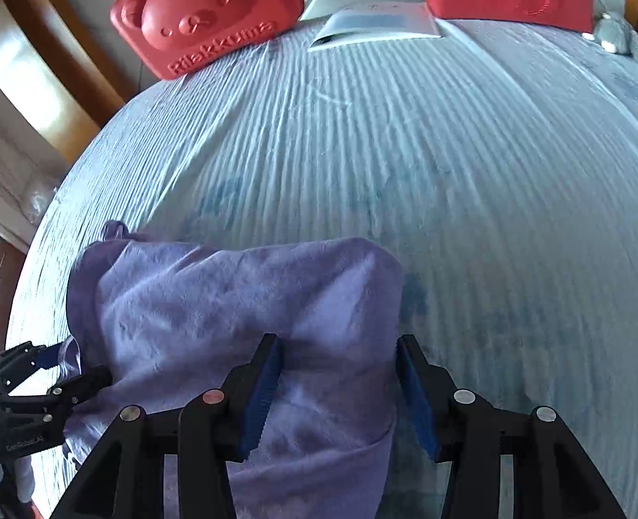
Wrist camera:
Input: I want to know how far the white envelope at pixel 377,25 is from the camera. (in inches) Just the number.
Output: 10.7
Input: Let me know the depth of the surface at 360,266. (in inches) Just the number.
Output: 4.3
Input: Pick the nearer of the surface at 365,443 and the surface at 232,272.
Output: surface at 365,443
